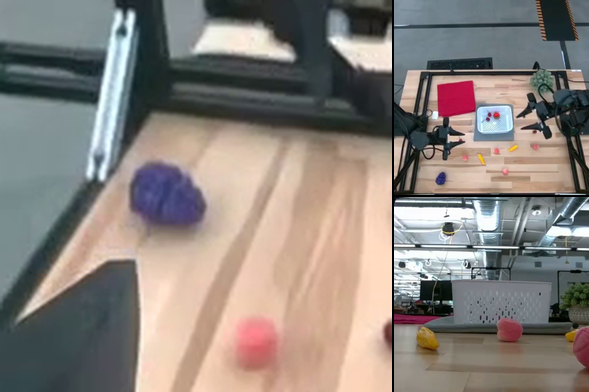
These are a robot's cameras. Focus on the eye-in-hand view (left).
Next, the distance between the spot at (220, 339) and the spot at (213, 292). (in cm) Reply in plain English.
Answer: The spot at (220, 339) and the spot at (213, 292) are 4.5 cm apart.
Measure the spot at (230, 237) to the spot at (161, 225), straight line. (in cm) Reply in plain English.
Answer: Measured point to point, the spot at (230, 237) and the spot at (161, 225) are 5.8 cm apart.
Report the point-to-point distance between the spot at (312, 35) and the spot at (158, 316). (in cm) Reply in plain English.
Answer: The direct distance between the spot at (312, 35) and the spot at (158, 316) works out to 26.5 cm.
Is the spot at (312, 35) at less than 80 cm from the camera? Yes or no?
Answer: yes
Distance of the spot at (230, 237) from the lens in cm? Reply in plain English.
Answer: The camera sees the spot at (230, 237) at a depth of 63.4 cm.
